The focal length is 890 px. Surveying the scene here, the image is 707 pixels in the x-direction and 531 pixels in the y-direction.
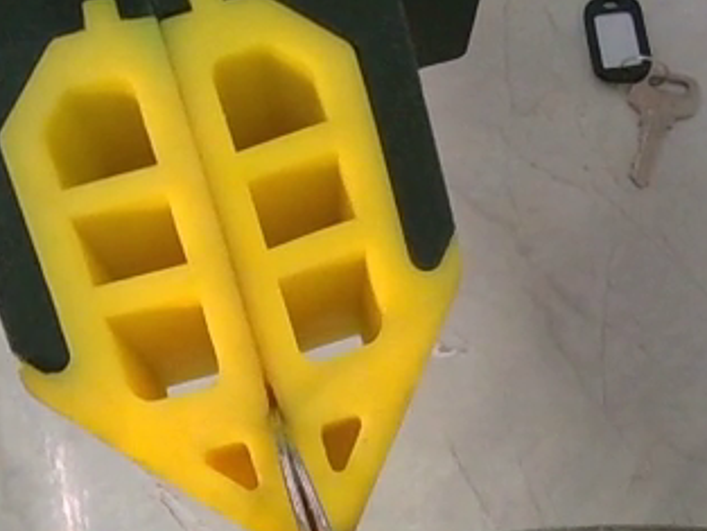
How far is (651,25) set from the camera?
1.178 feet

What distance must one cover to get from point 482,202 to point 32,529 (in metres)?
0.19

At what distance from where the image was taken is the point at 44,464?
0.947 ft

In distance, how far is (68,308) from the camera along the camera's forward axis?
0.10 m

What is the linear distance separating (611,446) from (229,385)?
0.656 feet

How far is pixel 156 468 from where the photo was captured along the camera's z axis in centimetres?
9.8

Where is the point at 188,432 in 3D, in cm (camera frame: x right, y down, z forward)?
(-1.8, 1.9, 9.8)

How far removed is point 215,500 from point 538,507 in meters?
0.18

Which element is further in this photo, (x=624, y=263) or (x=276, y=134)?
(x=624, y=263)

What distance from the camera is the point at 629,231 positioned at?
310 mm

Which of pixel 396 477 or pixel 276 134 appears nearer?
pixel 276 134

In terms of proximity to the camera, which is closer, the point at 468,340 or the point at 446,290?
the point at 446,290

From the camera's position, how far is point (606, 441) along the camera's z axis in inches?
10.67

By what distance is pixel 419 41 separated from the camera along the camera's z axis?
154 millimetres

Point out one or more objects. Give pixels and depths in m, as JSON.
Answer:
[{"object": "black key", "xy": [640, 86], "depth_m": 0.342}]

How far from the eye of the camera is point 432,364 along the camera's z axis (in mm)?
292

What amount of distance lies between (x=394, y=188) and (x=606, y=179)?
0.784ft

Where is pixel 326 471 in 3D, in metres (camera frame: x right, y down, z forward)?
(-0.003, 0.024, 0.100)
